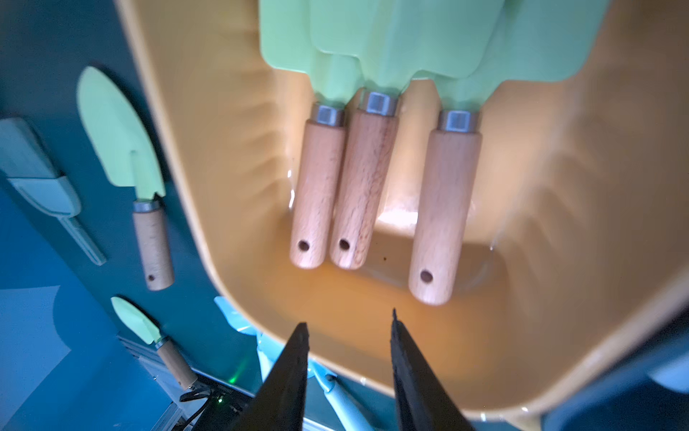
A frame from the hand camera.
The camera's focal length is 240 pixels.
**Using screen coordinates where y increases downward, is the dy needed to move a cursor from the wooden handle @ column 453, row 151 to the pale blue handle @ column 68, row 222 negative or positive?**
positive

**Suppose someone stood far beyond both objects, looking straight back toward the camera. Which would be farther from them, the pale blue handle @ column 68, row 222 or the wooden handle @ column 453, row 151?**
the wooden handle

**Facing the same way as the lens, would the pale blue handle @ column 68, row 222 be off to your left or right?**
left

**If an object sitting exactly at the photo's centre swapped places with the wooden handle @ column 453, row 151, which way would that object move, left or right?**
right

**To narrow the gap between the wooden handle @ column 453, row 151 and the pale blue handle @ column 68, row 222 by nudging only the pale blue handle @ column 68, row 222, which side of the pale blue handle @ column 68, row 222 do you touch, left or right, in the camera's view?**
left

